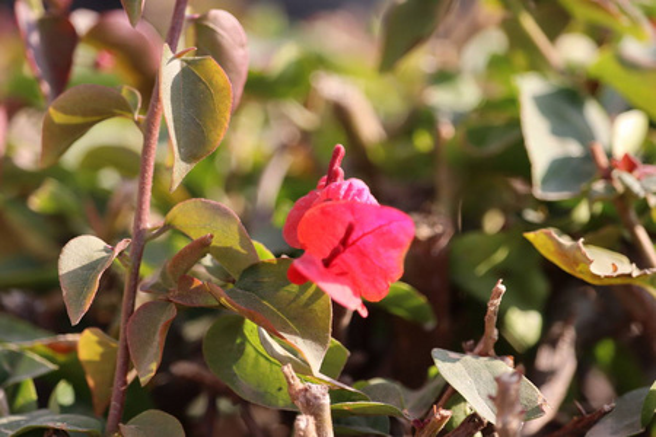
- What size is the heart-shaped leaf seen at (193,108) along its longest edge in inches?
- 1.3 inches
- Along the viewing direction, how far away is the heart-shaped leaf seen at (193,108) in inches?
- 11.2 inches
